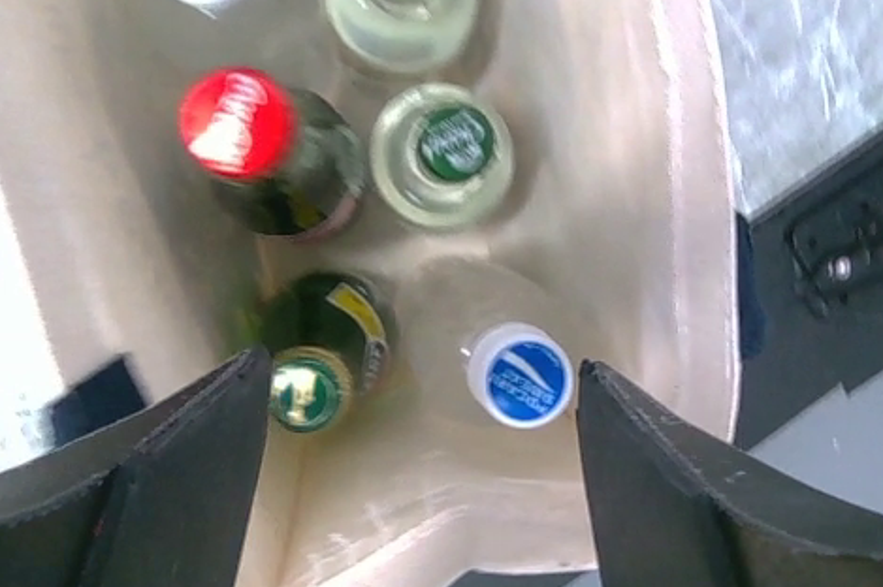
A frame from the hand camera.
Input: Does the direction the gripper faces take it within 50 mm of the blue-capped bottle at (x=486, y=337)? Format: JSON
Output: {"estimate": false}
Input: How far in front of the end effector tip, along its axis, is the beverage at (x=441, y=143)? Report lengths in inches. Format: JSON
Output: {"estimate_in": 4.7}
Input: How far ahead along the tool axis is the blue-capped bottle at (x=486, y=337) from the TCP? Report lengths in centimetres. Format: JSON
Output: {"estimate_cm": 5.6}
